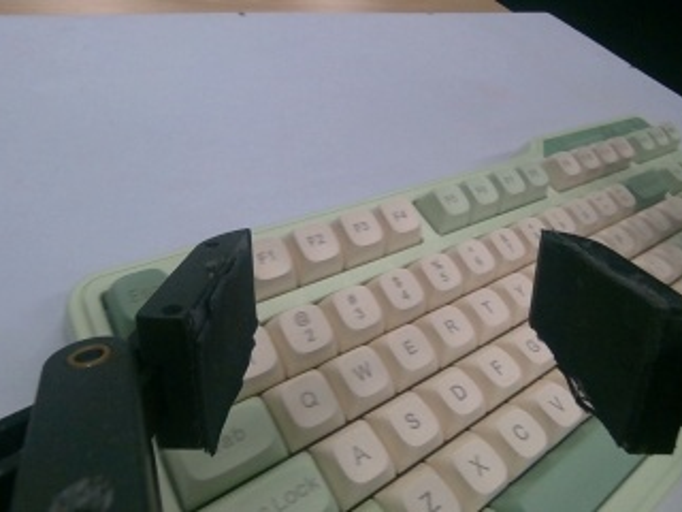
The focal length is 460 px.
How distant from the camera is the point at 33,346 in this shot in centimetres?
15.0

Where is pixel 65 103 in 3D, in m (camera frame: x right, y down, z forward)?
(-0.139, -0.077, 0.233)

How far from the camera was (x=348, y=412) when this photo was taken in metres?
0.130

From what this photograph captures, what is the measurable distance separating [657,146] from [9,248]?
0.339 meters

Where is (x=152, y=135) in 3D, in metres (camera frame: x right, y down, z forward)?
(-0.094, -0.060, 0.233)

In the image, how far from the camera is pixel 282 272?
0.479 ft

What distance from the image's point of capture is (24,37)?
10.42 inches

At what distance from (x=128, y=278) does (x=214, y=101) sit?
165 millimetres

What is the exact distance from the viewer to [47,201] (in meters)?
0.190

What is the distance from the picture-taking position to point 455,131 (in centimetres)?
30.7

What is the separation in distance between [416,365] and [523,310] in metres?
0.054

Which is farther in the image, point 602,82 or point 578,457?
point 602,82

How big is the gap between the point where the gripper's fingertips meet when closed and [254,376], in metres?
0.047

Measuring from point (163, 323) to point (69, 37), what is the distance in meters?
0.286

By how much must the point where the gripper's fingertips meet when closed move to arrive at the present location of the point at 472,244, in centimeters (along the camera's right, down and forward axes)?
(3.9, -0.7, 6.7)

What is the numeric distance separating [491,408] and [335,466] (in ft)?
0.181

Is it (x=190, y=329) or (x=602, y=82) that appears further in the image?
(x=602, y=82)

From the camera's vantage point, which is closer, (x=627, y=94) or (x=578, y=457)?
(x=578, y=457)

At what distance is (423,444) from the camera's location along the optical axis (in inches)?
4.96

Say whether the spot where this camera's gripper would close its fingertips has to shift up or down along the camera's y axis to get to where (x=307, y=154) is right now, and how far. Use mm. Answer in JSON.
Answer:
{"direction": "up", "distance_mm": 57}

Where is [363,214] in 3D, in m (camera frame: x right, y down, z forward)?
(0.008, -0.015, 0.169)

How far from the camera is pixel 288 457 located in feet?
0.394

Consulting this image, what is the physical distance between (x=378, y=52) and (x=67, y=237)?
27.1 centimetres

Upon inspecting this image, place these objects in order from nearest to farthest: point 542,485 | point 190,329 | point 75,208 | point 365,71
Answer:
1. point 190,329
2. point 542,485
3. point 75,208
4. point 365,71

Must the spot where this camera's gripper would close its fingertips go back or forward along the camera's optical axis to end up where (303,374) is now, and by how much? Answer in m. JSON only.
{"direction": "forward", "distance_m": 0.019}

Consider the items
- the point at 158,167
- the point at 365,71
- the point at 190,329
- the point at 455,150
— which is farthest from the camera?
the point at 365,71

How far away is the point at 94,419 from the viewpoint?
0.184ft
